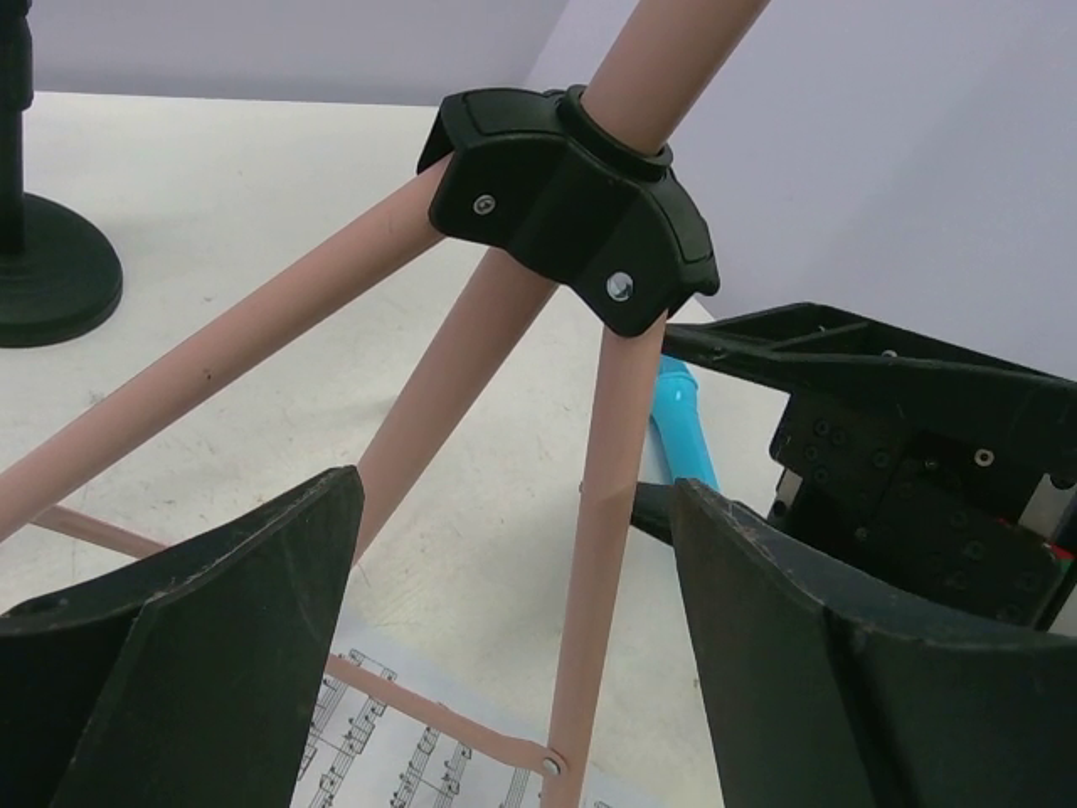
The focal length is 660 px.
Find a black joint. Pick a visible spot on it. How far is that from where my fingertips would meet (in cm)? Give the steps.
Where the fingertips would meet: at (512, 488), depth ≈ 14.9 cm
Black joint: at (572, 186), depth ≈ 14.3 cm
Ahead = object depth - fingertip depth = 14.3 - 14.9 = -0.6 cm
Right of the fingertips ≈ 1.3 cm
Down from the fingertips ≈ -6.6 cm
Total distance = √(ahead² + right² + down²) = √((-0.6)² + 1.3² + (-6.6)²) = 6.8 cm
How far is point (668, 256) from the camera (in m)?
0.146
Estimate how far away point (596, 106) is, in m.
0.139
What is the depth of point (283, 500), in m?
0.122
